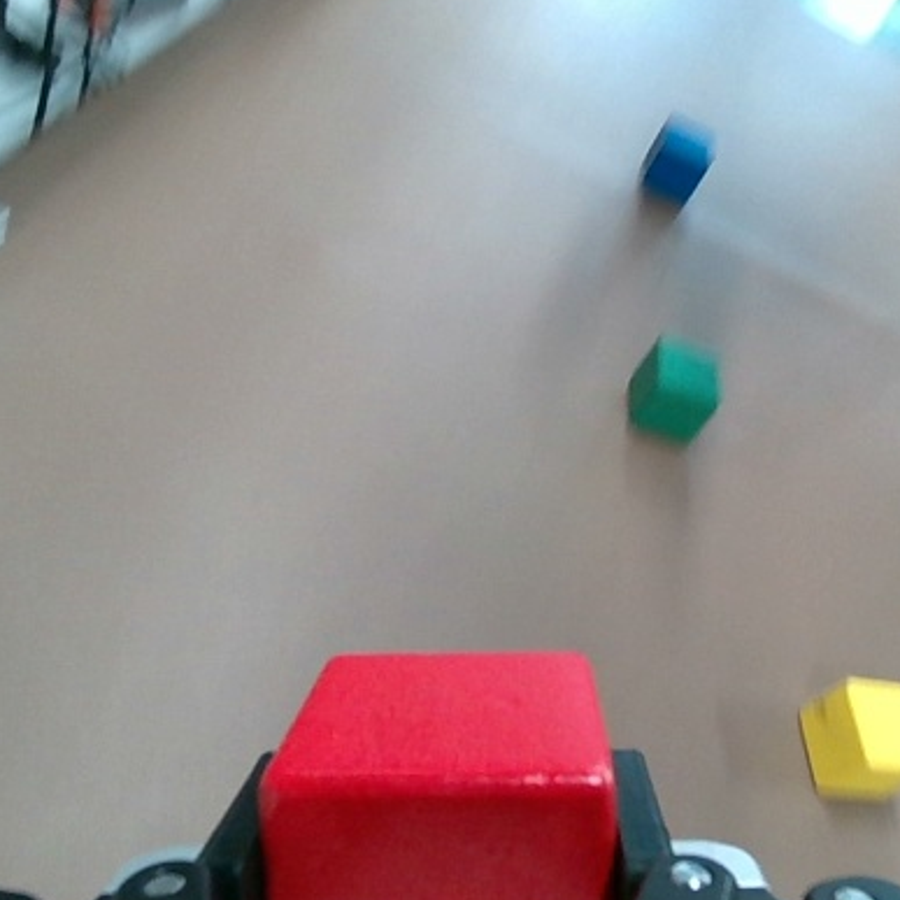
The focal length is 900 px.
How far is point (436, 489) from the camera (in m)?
0.56
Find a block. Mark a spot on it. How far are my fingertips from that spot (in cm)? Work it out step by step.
Where the fingertips would meet: pixel (453, 797), depth ≈ 16.4 cm
Block: pixel (438, 794), depth ≈ 12.1 cm
Forward = object depth - fingertip depth = 12.1 - 16.4 = -4.3 cm
Right of the fingertips ≈ 0.1 cm
Down from the fingertips ≈ -1.7 cm
Total distance = √(forward² + right² + down²) = √((-4.3)² + 0.1² + (-1.7)²) = 4.6 cm
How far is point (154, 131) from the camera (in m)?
0.66
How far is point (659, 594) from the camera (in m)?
0.58
